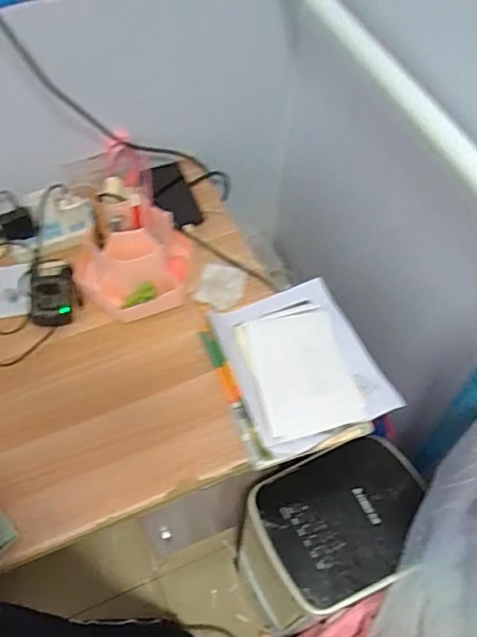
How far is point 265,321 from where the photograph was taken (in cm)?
88.2

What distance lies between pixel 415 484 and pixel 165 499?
0.409 meters

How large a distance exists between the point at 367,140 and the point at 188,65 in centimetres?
35.8

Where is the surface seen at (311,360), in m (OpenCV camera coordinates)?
(0.108, 0.070, 0.845)

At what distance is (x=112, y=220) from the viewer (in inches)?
33.52

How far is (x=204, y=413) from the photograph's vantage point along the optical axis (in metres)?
0.811

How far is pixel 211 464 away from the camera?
765 millimetres

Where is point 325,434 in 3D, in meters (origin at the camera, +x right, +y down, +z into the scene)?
(0.124, 0.171, 0.783)

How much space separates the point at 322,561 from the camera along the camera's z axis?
2.709 feet

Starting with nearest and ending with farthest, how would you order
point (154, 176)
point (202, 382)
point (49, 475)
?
point (49, 475) < point (202, 382) < point (154, 176)

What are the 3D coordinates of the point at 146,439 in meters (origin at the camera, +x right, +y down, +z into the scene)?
(-0.136, 0.181, 0.787)

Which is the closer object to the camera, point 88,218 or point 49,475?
point 49,475

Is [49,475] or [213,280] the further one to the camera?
[213,280]

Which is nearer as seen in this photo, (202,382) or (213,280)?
(202,382)

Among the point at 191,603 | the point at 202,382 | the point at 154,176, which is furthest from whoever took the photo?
the point at 191,603

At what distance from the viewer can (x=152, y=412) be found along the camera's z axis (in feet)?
2.659

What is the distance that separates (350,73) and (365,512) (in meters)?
0.731

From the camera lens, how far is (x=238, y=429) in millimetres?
799

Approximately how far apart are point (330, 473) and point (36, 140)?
2.317 ft

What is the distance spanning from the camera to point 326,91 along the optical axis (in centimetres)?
108.1

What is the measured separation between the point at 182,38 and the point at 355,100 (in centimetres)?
31.9

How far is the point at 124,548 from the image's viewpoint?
4.151 ft

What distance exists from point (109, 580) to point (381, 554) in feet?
2.492
